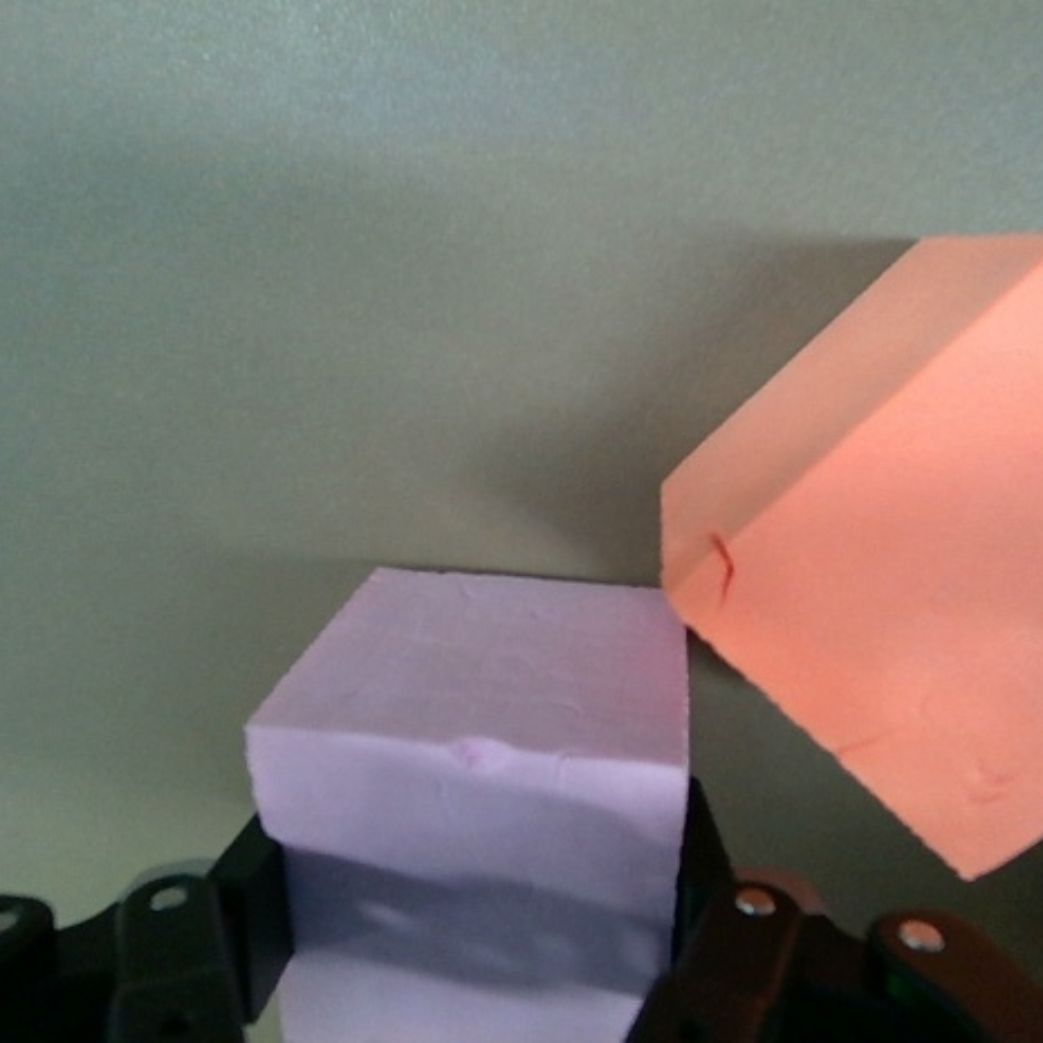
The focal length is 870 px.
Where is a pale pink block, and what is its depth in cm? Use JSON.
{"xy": [472, 750], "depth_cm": 11.8}
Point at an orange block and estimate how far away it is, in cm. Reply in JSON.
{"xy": [965, 537], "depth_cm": 10.2}
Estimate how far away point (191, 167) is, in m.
0.161
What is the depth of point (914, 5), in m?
0.138
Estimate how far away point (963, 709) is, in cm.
10.9
